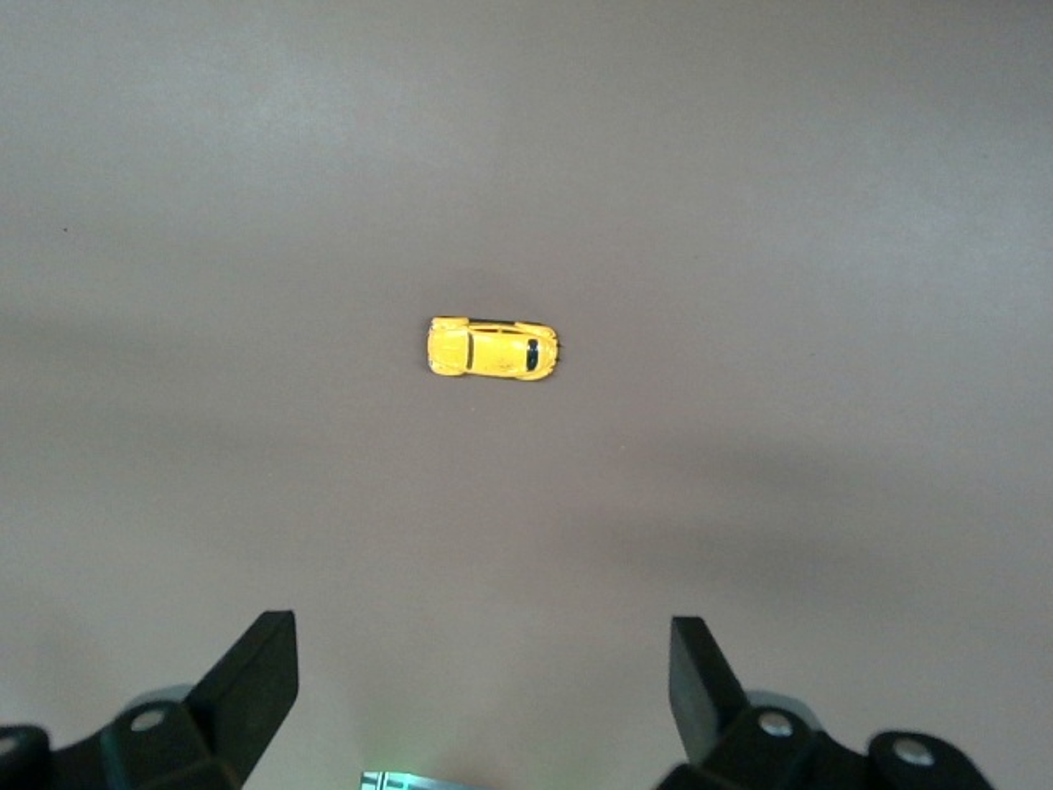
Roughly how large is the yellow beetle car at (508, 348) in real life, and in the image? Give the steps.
Physical span ≈ 10.2 cm
Edges: (428, 345), (556, 351)
Span in the image = sqrt((556 - 428)^2 + (351 - 345)^2) = 128 px
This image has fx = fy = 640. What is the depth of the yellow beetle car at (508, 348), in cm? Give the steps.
Depth = focal length * physical span / span in the image = 640 * 10.2 / 128 = 51.0 cm
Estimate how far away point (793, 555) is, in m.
0.567
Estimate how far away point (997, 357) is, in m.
0.523
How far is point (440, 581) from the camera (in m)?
0.585
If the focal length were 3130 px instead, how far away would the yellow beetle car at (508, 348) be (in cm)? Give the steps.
Depth = focal length * physical span / span in the image = 3130 * 10.2 / 128 = 249.4 cm
